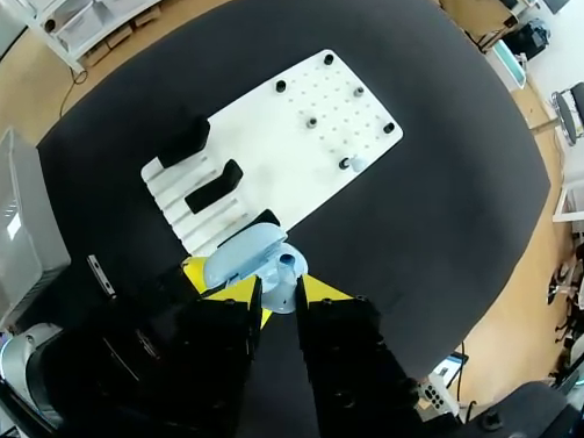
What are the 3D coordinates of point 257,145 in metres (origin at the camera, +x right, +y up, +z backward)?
(-0.039, 0.081, -0.264)

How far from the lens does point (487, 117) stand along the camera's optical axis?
31.0 centimetres

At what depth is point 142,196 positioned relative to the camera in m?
0.257

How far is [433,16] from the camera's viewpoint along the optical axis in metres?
0.308

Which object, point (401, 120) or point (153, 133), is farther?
point (401, 120)

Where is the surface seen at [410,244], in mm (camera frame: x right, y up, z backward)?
(151, -36, -289)

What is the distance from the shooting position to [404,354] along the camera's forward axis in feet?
0.947

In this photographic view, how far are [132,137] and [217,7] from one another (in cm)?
24.8

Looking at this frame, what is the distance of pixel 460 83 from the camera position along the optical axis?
0.306 meters

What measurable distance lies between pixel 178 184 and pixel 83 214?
0.530 ft

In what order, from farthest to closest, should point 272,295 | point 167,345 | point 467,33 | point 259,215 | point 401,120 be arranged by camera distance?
point 467,33, point 401,120, point 167,345, point 259,215, point 272,295

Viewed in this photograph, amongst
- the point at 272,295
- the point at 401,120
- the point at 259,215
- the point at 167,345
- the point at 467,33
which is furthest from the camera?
the point at 467,33

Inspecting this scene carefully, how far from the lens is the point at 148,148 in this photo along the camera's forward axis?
25.8 cm

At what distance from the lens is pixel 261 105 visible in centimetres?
26.6

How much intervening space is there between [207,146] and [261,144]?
0.206 ft

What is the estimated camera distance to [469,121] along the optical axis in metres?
0.305

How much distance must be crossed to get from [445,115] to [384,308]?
0.293 m

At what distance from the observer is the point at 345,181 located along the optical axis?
0.274 m

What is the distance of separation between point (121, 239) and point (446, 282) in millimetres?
438

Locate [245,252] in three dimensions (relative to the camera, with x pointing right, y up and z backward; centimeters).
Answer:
(-2.3, -1.7, -11.9)

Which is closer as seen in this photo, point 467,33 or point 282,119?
point 282,119

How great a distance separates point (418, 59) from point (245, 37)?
0.276m

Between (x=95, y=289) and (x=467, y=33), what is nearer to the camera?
(x=95, y=289)
